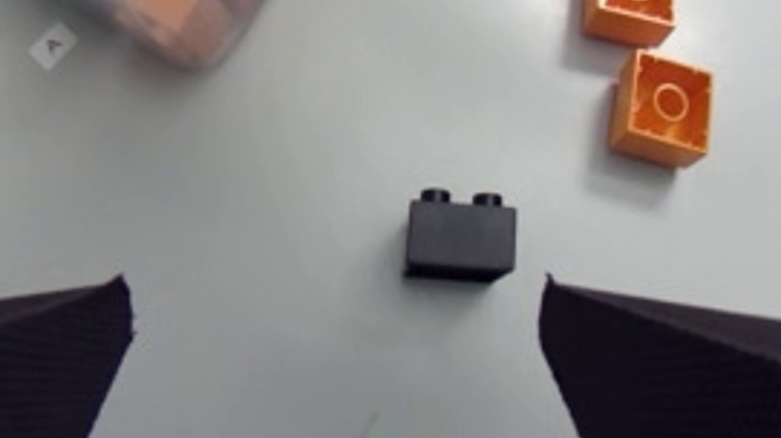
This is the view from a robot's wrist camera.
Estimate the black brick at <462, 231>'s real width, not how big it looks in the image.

31 millimetres

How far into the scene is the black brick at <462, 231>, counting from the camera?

184 millimetres

